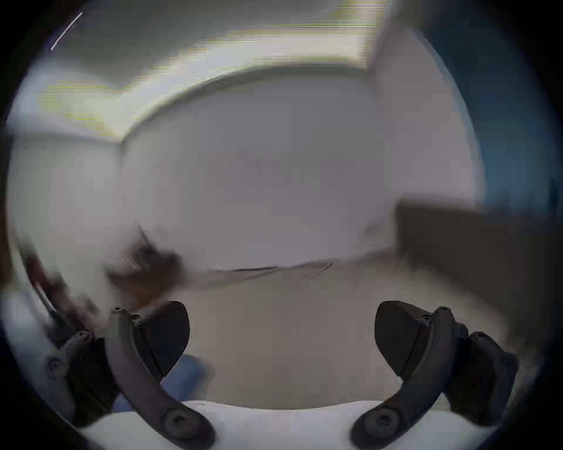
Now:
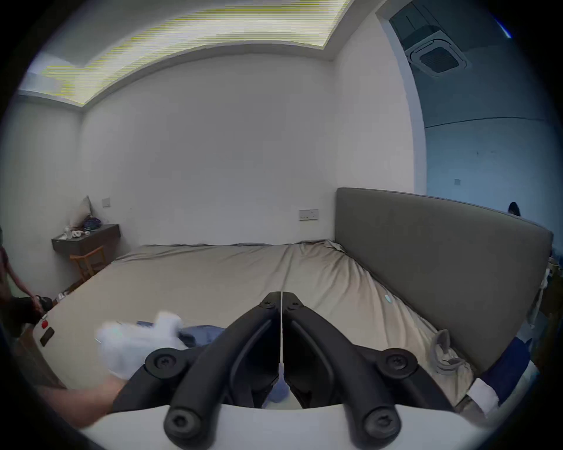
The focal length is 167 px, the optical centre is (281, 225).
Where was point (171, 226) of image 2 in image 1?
[234, 252]
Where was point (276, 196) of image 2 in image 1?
[339, 214]
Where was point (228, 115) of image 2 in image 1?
[278, 136]
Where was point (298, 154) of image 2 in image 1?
[355, 169]
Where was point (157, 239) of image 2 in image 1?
[219, 264]
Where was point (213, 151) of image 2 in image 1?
[270, 174]
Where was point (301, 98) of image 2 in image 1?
[346, 110]
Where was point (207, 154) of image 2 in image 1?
[264, 178]
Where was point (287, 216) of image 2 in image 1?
[352, 232]
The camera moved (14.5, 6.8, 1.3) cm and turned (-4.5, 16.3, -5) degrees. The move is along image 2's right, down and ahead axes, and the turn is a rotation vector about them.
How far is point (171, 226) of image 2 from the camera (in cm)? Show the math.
In image 1: (234, 252)
Lens distortion: too large to triangulate
Depth by eye ≈ 133.5 cm
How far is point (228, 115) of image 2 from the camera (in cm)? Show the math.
In image 1: (278, 136)
Lens distortion: too large to triangulate
Depth by eye ≈ 117.1 cm
